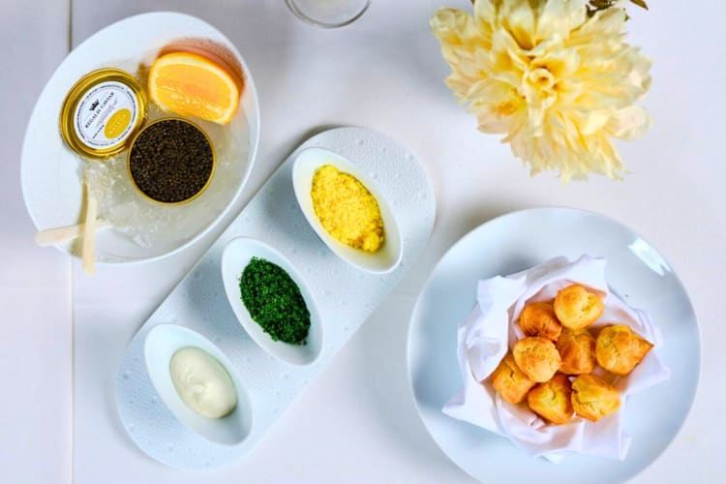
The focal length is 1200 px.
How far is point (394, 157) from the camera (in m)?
0.890
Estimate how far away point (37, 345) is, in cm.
90.8
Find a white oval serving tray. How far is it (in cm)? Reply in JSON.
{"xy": [319, 276], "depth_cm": 89.5}
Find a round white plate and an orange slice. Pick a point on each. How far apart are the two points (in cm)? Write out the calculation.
Round white plate: pixel (64, 164), depth ≈ 85.7 cm
Orange slice: pixel (194, 87), depth ≈ 86.0 cm
Gap across the image ≈ 10.8 cm
Depth gap = 86.0 - 85.7 = 0.3 cm
Total distance = √(gap across the image² + depth gap²) = √(10.8² + 0.3²) = 10.8 cm
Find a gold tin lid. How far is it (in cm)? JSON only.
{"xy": [103, 112], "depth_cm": 86.1}
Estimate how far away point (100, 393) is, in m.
0.908
